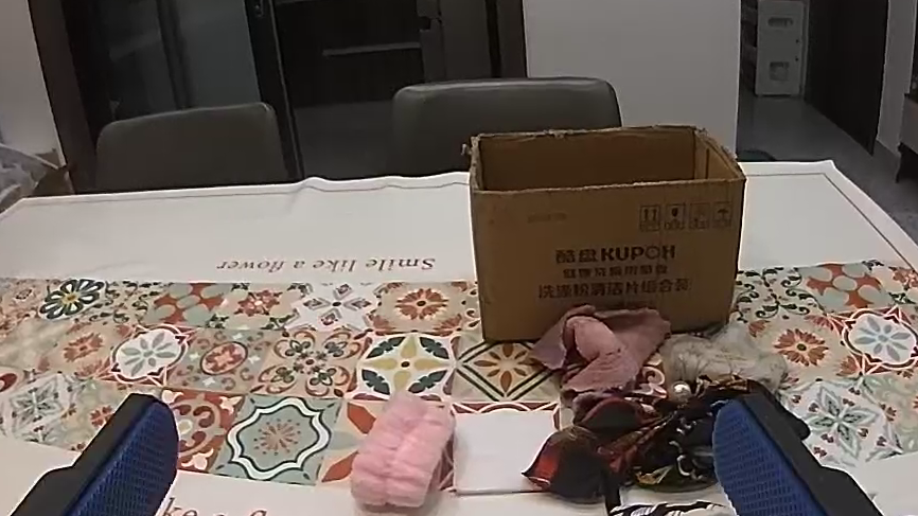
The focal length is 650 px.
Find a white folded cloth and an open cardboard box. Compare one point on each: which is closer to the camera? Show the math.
White folded cloth: at (493, 454), depth ≈ 46.6 cm
Open cardboard box: at (607, 231), depth ≈ 53.1 cm
Depths: 46.6 < 53.1
Answer: white folded cloth
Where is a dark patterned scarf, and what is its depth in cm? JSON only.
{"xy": [639, 443], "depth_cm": 42.1}
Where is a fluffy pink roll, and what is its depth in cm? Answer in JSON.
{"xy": [403, 454], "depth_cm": 42.5}
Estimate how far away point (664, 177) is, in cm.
65.8
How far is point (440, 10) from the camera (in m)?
1.91
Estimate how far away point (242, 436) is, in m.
0.51
